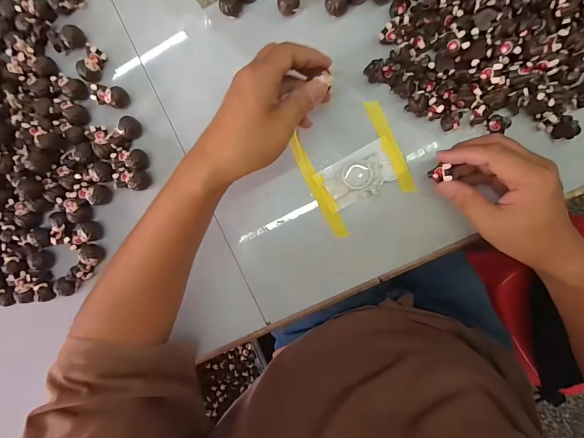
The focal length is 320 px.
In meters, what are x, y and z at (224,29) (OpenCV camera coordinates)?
(-0.079, -0.224, 0.377)

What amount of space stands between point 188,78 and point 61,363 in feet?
1.062

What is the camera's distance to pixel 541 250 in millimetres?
286

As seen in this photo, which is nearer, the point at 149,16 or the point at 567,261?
the point at 567,261

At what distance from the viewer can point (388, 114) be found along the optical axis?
35.3cm

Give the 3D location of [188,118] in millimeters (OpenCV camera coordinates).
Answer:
(-126, -123, 388)

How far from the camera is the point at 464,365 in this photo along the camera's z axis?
1.241 feet

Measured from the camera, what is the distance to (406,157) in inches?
13.84

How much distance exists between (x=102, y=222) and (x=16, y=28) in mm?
252

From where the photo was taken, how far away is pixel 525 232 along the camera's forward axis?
0.940ft

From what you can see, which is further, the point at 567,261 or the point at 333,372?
the point at 333,372

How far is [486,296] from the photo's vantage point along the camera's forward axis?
490mm

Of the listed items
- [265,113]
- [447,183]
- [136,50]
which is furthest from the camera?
[136,50]

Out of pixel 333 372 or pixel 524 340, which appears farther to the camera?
pixel 524 340

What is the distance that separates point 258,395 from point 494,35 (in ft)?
1.474

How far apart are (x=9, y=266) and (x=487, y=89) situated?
58.3 centimetres

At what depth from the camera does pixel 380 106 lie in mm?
352

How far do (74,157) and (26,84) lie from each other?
4.37 inches

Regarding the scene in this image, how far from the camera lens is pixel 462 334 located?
43.0 cm

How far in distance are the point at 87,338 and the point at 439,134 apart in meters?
0.399

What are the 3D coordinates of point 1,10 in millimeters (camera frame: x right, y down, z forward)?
(-351, -251, 384)

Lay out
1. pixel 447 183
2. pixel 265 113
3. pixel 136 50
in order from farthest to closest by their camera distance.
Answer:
pixel 136 50
pixel 447 183
pixel 265 113

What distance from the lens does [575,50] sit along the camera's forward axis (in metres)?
0.306
